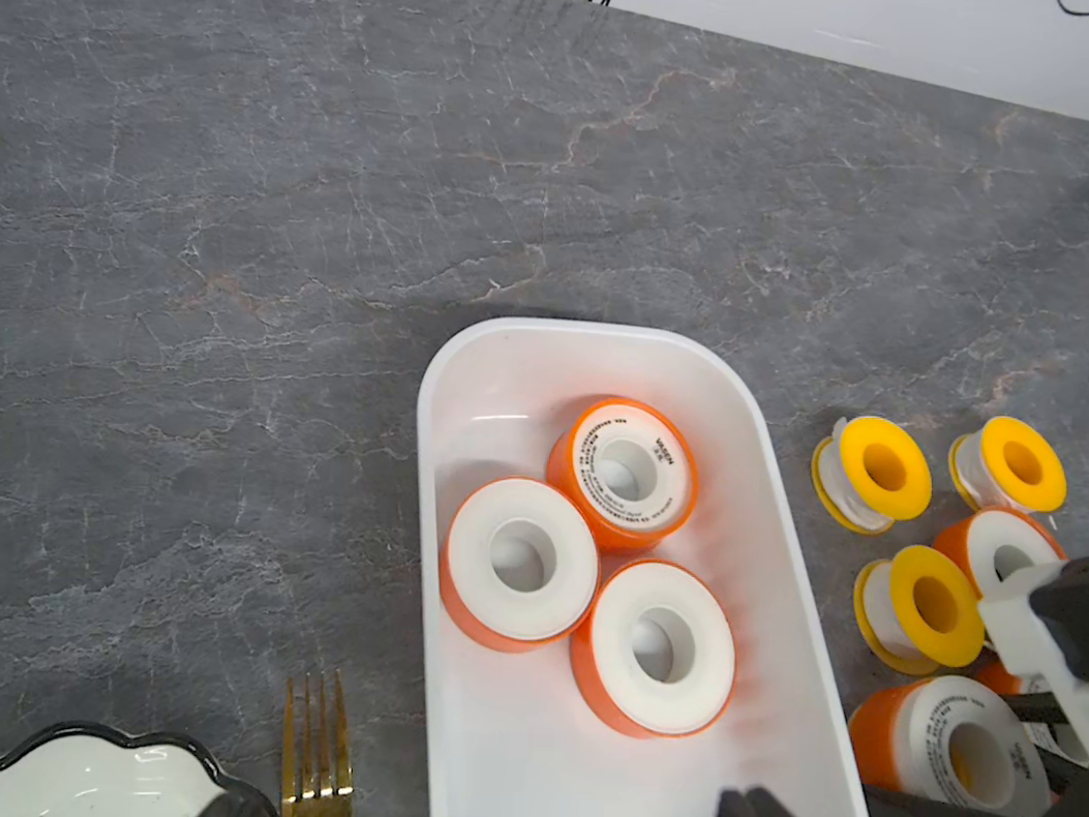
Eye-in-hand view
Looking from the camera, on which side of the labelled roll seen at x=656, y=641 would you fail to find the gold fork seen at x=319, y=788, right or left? right
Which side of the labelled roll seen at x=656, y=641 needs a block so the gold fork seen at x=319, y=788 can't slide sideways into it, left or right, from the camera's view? left
